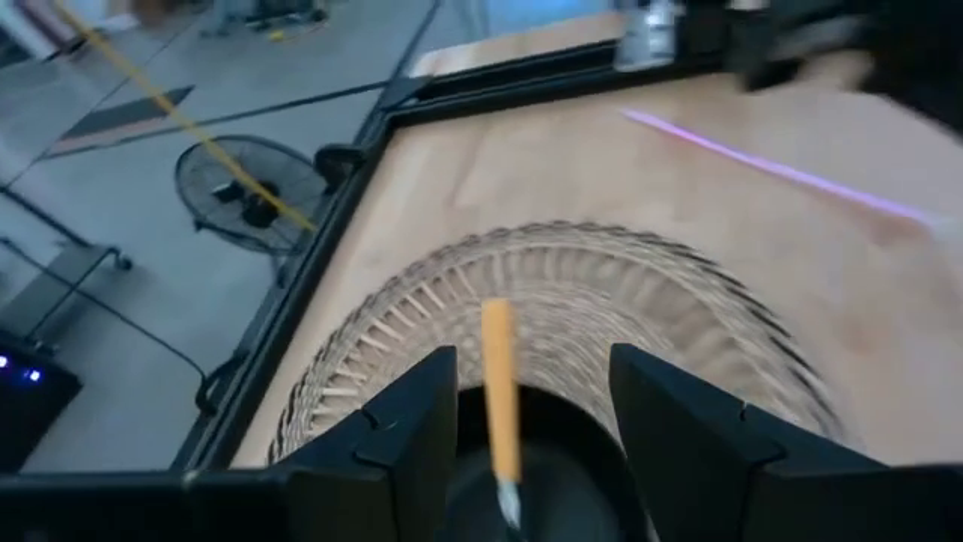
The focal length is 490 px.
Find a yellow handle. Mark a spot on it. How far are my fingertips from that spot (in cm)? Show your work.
Where the fingertips would meet: at (530, 362), depth ≈ 11.0 cm
Yellow handle: at (497, 307), depth ≈ 27.4 cm
Forward = object depth − fingertip depth = 27.4 − 11.0 = 16.4 cm
Right of the fingertips ≈ -0.3 cm
Down from the fingertips ≈ -0.2 cm
Distance = √(forward² + right² + down²) = √(16.4² + (-0.3)² + (-0.2)²) = 16.4 cm
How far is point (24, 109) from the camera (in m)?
4.759
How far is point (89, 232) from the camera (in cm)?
294.9
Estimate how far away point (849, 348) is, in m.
0.282
